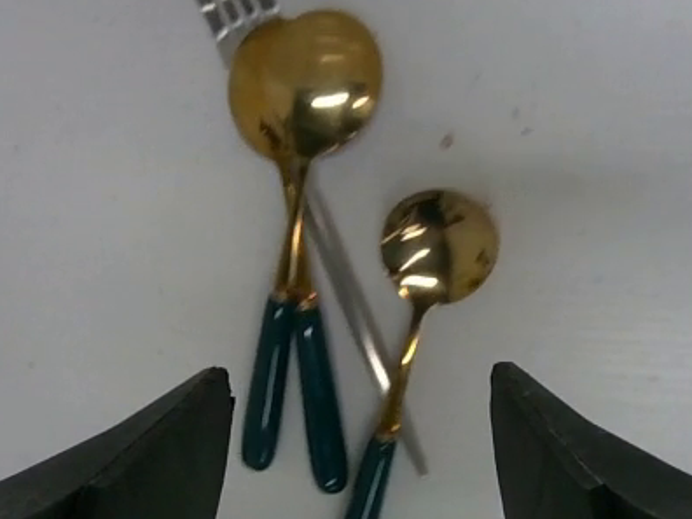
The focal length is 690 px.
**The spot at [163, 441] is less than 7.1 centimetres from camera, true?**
nope

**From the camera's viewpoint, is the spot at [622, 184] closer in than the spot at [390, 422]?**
yep

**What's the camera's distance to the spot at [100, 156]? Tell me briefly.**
Approximately 28.0 centimetres.

